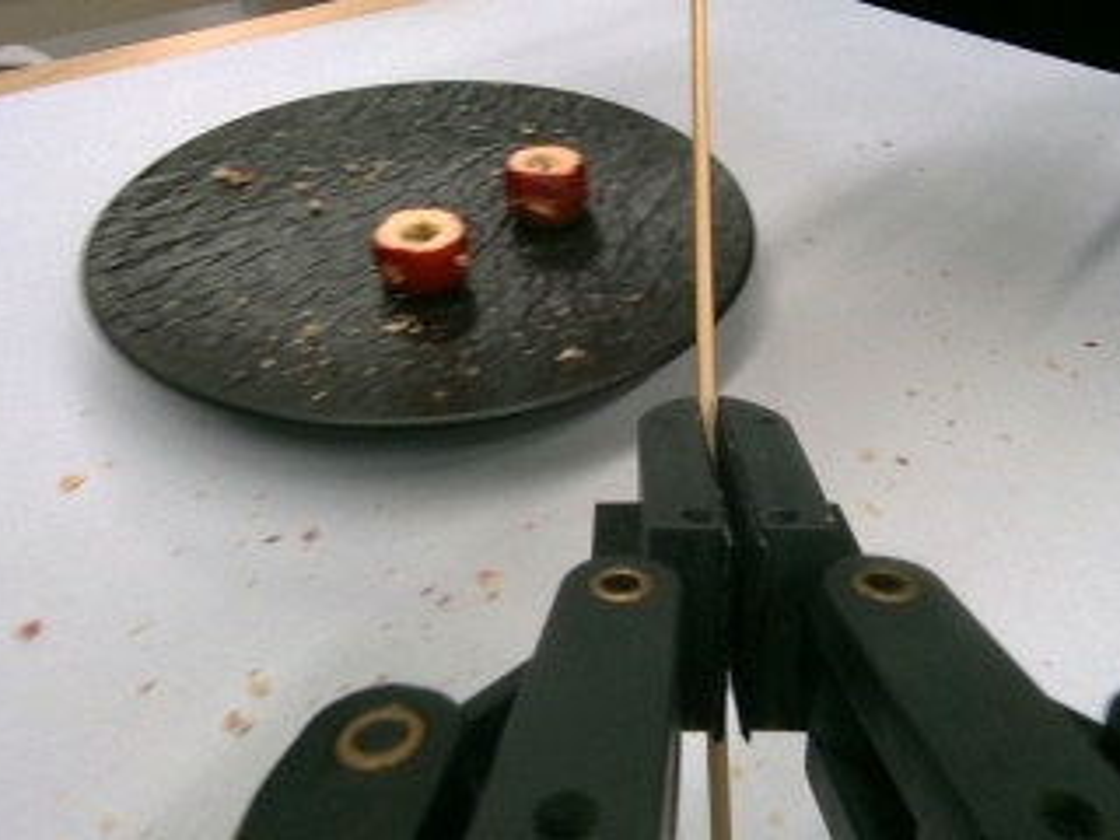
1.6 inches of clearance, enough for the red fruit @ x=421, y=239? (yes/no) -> yes
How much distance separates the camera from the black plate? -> Maybe 8.8 inches.
